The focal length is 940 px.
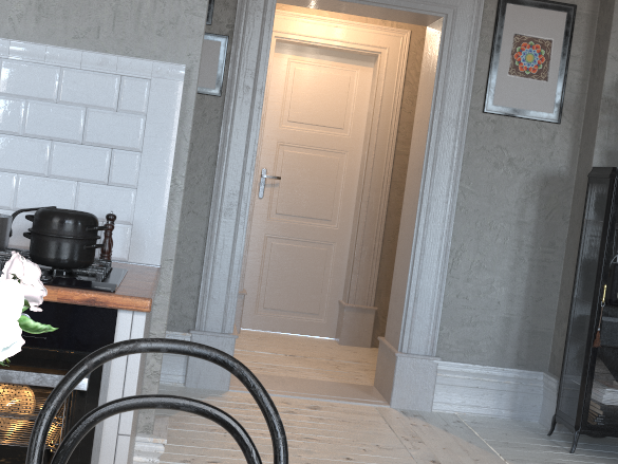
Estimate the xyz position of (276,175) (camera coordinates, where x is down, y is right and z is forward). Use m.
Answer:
(-0.43, -0.25, 7.09)

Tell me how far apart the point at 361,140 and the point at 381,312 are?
4.33 ft

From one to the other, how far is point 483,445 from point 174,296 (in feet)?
5.88

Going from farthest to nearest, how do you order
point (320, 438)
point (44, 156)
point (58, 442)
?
point (320, 438) → point (44, 156) → point (58, 442)

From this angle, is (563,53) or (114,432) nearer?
(114,432)

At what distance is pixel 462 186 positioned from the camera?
5.24 metres

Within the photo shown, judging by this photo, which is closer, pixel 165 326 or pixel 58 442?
pixel 58 442

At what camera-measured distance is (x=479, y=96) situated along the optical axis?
17.1 ft

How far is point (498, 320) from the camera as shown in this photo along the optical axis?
17.5 feet

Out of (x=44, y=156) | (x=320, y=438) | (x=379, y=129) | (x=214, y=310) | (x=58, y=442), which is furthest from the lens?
(x=379, y=129)

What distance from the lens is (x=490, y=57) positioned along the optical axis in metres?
5.20

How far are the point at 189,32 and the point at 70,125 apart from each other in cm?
49

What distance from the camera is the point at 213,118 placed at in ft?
16.6

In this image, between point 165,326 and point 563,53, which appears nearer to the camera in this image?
point 165,326

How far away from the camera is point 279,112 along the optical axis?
23.1 ft

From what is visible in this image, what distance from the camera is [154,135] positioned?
3.03 metres

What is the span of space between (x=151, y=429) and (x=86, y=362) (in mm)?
1747

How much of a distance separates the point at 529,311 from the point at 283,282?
232 centimetres

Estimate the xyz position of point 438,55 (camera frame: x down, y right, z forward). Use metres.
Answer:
(-0.98, 0.72, 5.18)

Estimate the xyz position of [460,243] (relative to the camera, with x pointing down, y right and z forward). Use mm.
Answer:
(64, 849, 5268)

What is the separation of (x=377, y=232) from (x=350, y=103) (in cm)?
101

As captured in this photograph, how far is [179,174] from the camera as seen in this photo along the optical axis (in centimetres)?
309

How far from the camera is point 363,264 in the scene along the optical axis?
23.1ft
